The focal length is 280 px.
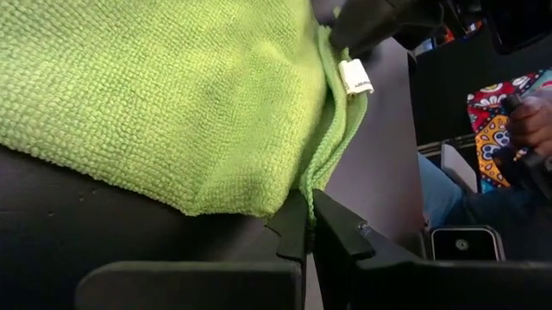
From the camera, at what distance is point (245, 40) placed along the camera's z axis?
4.92 inches

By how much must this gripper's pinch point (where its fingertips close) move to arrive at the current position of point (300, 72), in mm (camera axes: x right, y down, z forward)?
(0, -58, 19)

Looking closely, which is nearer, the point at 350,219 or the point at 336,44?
the point at 350,219

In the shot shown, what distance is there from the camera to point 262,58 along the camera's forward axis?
126mm

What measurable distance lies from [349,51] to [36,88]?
139 millimetres

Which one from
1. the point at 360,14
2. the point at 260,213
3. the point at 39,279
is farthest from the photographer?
the point at 360,14

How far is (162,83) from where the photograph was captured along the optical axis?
98 millimetres

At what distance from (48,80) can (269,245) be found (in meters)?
0.076

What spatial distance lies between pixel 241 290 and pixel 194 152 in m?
0.074

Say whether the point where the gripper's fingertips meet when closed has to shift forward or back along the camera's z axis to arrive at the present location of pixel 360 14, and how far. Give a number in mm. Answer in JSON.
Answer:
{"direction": "forward", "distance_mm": 42}

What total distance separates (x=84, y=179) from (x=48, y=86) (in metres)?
0.028

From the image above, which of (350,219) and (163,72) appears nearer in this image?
(350,219)

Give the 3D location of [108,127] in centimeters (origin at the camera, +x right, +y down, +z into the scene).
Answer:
(-5.2, -0.9, 8.4)

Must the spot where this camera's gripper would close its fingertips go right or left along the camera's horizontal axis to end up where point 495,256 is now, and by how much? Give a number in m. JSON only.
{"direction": "right", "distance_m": 0.142}

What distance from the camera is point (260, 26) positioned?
0.426 feet

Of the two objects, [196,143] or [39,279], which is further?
[196,143]

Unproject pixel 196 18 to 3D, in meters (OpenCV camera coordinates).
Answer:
(-0.033, -0.056, 0.111)

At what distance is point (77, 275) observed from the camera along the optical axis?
7.5 cm

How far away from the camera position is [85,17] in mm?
86

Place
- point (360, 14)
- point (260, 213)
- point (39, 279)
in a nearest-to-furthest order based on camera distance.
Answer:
point (39, 279), point (260, 213), point (360, 14)

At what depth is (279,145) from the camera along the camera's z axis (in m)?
0.106

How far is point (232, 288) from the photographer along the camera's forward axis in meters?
0.035

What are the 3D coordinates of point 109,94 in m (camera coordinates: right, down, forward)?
(-0.053, -0.020, 0.087)

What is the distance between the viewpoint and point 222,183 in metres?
0.100

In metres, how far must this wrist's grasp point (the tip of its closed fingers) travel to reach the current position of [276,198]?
0.016

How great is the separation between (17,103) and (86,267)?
0.154 feet

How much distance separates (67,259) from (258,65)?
98 millimetres
